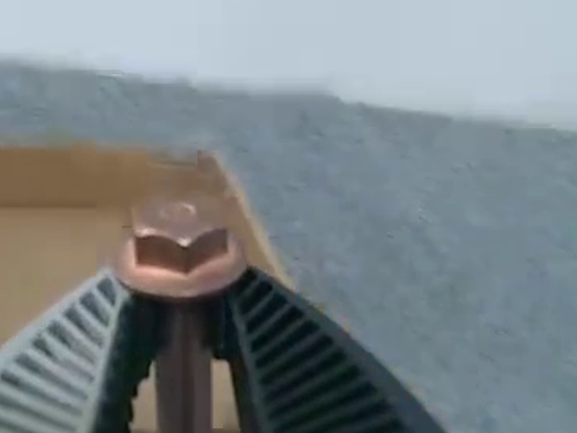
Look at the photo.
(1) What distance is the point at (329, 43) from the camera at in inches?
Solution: ~23.0 inches
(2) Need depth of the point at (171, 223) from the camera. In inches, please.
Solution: ~4.3 inches
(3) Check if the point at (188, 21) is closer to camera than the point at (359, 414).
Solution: No
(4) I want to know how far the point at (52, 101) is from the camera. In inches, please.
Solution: ~18.8 inches
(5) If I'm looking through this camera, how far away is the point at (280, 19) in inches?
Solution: ~21.6 inches
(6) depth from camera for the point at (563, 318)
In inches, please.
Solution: ~19.5 inches
